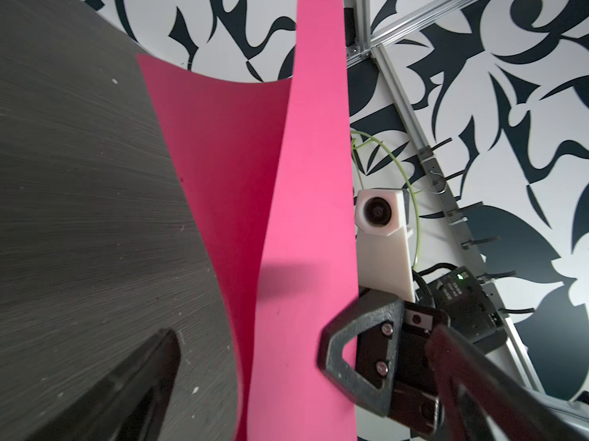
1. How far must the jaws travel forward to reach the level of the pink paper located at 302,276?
0.018 meters
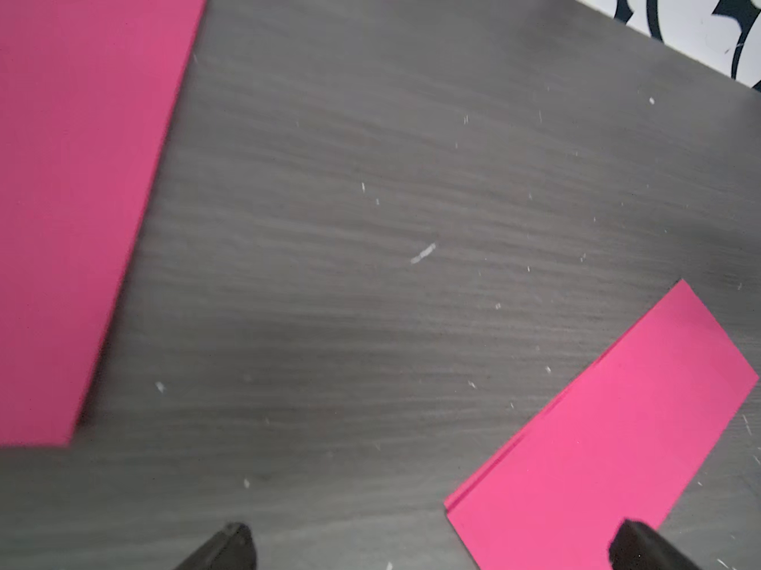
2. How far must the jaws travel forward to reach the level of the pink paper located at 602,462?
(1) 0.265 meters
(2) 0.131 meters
2
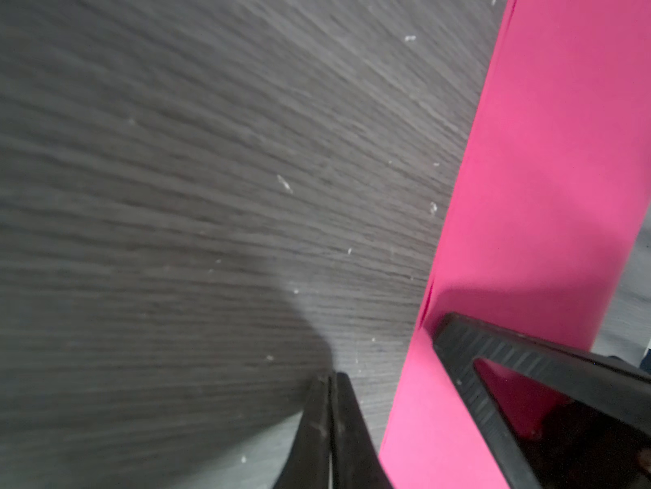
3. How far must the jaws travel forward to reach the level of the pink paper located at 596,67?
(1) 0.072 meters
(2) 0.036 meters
1
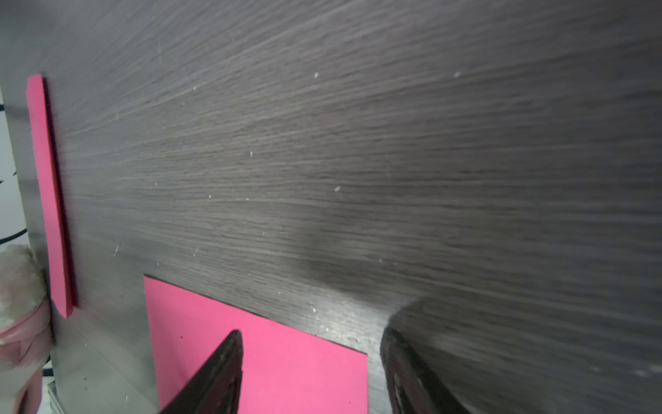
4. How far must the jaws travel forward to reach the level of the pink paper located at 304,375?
0.012 meters
